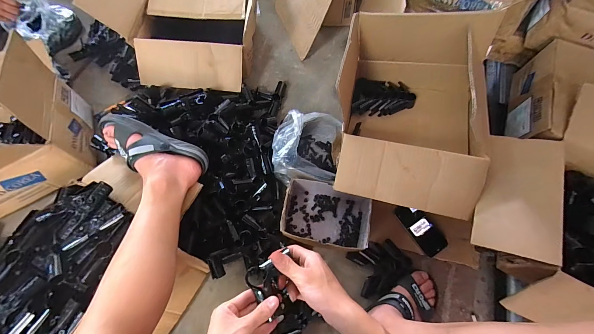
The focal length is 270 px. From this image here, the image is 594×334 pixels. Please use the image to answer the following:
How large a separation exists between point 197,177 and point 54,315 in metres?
0.355

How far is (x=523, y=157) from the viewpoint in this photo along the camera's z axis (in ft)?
1.812

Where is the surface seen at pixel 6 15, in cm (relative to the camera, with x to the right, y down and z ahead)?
(-92.6, -48.3, 85.2)

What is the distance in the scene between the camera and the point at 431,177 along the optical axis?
1.928ft

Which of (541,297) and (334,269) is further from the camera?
(334,269)

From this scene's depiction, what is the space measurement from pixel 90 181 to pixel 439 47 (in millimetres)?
926

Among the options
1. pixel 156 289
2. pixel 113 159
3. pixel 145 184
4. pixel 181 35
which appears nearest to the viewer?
pixel 156 289

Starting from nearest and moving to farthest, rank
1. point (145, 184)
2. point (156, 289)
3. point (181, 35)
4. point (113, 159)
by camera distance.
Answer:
1. point (156, 289)
2. point (145, 184)
3. point (113, 159)
4. point (181, 35)

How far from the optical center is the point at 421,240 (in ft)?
2.317

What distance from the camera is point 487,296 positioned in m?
0.664

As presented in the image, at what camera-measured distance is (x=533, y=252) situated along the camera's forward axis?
491 millimetres

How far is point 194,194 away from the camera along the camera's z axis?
61.8cm

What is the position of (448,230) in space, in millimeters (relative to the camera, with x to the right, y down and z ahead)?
(402, 168, 711)

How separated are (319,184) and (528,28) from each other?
0.726 metres

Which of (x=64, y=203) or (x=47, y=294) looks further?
(x=64, y=203)

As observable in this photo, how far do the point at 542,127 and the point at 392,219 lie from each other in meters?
0.392

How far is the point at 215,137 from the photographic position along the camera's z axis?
70.6 centimetres

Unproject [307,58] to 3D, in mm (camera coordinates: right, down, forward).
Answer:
(37, -391, 967)

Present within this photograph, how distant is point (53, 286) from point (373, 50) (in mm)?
953

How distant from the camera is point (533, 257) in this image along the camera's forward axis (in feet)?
1.598

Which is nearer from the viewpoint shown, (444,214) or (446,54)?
(444,214)

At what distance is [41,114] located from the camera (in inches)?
24.97

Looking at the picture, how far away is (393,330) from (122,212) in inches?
23.33
